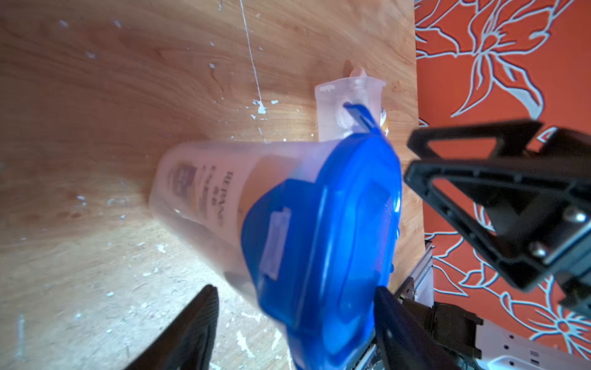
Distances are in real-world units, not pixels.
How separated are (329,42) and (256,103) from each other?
17.1 centimetres

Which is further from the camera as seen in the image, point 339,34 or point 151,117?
point 339,34

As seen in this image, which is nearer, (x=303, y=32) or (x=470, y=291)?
(x=303, y=32)

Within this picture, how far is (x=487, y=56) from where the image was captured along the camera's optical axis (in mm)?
546

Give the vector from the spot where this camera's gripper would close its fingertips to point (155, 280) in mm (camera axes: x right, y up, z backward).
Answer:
(-107, -20, -59)

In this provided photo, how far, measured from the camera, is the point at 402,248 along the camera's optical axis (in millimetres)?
498

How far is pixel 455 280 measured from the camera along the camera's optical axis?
2.157 ft

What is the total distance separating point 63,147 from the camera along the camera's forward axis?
4.84 inches

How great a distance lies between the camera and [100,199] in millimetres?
134

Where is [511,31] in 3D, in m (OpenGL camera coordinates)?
(0.529, 0.342, -0.511)

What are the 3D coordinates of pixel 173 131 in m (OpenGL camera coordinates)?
(-0.099, 0.035, -0.163)

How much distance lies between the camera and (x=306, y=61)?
0.889ft

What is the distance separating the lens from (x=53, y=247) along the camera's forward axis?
12.0 cm

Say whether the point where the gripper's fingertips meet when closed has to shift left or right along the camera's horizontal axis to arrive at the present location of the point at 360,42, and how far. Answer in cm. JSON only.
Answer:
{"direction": "right", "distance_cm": 11.0}

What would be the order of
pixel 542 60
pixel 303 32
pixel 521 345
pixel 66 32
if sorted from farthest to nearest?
pixel 542 60 → pixel 521 345 → pixel 303 32 → pixel 66 32

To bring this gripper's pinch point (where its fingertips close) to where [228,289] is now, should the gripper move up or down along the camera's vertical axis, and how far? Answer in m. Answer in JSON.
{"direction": "down", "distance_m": 0.046}

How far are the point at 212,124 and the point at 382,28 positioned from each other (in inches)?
16.84

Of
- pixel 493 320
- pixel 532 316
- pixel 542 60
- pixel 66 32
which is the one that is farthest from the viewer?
pixel 493 320

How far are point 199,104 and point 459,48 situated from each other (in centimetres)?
73.5

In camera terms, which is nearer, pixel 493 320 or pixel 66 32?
pixel 66 32

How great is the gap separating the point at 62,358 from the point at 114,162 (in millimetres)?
112

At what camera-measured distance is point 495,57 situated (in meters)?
0.54

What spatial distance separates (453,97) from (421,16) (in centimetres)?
26.1

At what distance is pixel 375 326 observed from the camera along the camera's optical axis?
0.10 m

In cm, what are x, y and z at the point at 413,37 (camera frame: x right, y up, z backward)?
(31.5, 36.4, -56.7)

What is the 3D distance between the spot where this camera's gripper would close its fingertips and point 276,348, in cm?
18.8

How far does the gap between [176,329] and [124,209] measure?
11.1 centimetres
